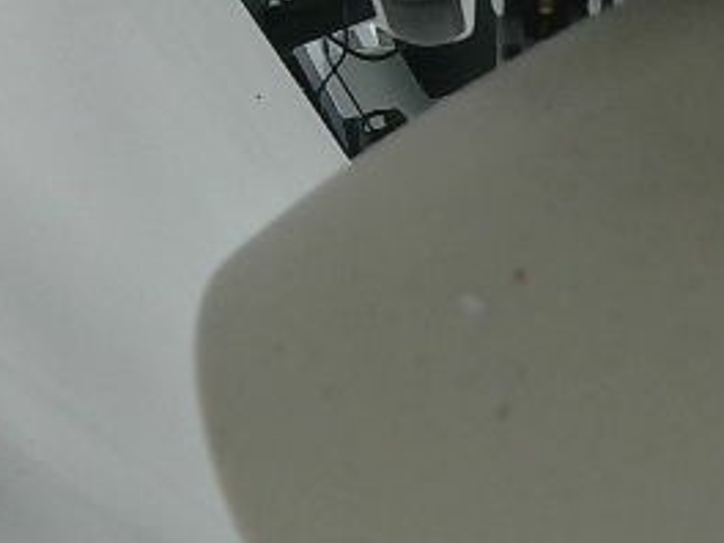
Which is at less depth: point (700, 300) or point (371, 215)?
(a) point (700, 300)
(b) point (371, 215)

(a)

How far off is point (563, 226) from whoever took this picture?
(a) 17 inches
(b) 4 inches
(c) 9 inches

(b)

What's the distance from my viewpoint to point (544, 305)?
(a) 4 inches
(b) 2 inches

(a)

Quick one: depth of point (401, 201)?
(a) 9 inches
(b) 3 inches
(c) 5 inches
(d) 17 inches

(c)

